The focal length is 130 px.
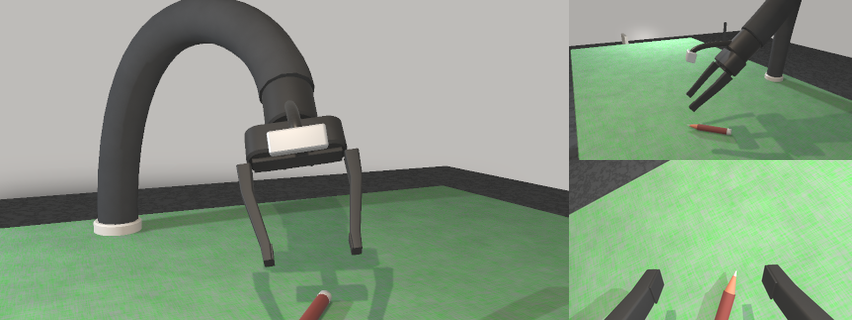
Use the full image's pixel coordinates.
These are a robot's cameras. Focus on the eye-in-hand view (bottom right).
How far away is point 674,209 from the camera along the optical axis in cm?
25.2

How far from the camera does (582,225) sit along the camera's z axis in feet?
0.913

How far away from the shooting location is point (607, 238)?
25.9 centimetres

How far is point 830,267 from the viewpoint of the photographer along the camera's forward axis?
18.5 centimetres

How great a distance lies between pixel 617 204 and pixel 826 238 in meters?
0.391

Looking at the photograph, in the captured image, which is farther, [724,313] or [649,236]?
[649,236]

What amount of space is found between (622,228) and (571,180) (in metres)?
1.899

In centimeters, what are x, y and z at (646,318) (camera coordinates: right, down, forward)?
(-10.2, 12.5, 20.6)

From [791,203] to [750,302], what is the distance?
0.569ft

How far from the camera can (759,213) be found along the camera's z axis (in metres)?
0.223

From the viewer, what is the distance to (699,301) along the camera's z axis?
201mm

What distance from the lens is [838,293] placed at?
0.175 meters

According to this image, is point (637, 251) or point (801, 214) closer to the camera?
point (801, 214)

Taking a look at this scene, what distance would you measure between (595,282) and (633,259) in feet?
0.260

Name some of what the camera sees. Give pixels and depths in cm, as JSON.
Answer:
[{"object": "marker", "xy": [726, 300], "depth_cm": 17.8}]

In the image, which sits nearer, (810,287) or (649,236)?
(810,287)

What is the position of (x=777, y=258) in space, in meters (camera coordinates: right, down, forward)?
(0.102, 0.028, 0.199)

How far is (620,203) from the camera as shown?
27.8cm
